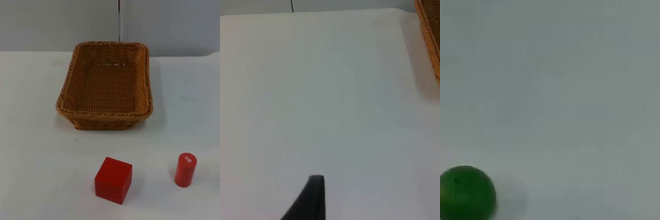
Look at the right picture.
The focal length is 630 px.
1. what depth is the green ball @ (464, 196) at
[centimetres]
About 41.6 centimetres.
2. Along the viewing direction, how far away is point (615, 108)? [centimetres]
About 51.2 centimetres.
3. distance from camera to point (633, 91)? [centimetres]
About 52.3 centimetres.
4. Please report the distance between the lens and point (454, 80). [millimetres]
About 537 millimetres.
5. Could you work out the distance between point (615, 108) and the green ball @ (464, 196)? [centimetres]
About 15.7 centimetres.
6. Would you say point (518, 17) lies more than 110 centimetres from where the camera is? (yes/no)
No.
